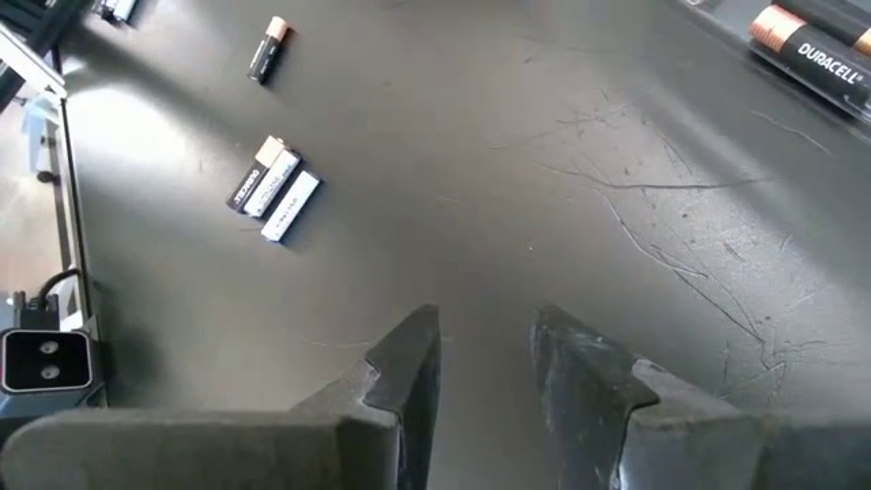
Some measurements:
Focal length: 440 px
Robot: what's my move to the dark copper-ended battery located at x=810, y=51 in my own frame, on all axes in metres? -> right 0.11 m; up 0.07 m; forward 0.06 m
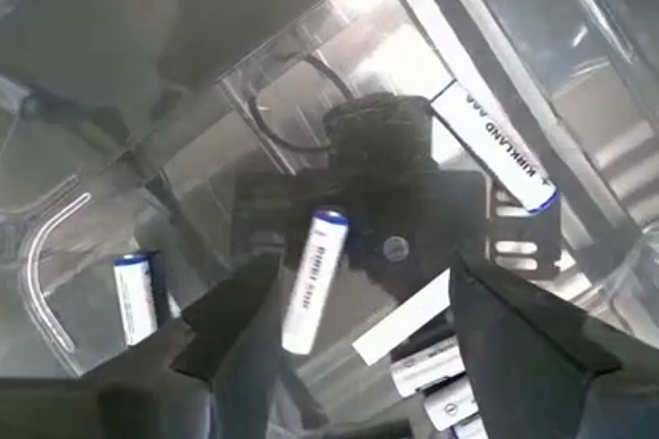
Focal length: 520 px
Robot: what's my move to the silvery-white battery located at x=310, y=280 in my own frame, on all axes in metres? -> left 0.01 m; down 0.03 m; forward 0.05 m
